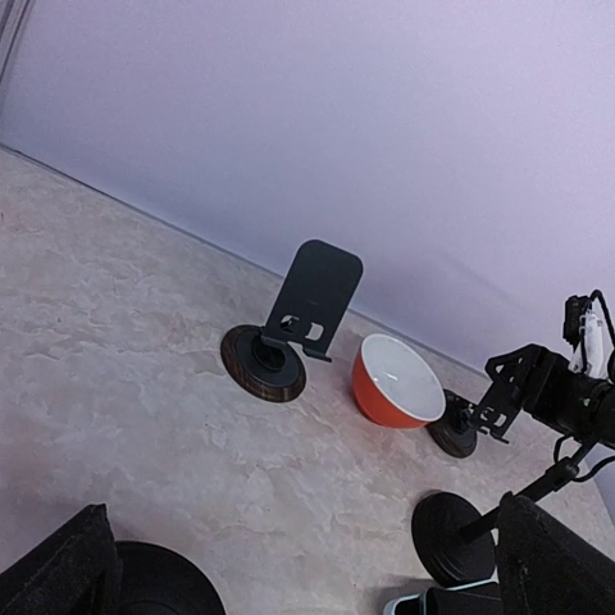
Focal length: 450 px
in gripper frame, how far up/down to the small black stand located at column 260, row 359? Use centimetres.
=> 14.3 centimetres down.
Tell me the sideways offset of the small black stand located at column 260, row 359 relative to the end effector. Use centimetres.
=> 3.6 centimetres left.
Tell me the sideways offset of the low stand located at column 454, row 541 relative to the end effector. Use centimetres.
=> 14.7 centimetres right.
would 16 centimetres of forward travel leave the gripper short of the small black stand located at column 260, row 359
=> Yes.
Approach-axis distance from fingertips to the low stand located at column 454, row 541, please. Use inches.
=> 6.9 inches.
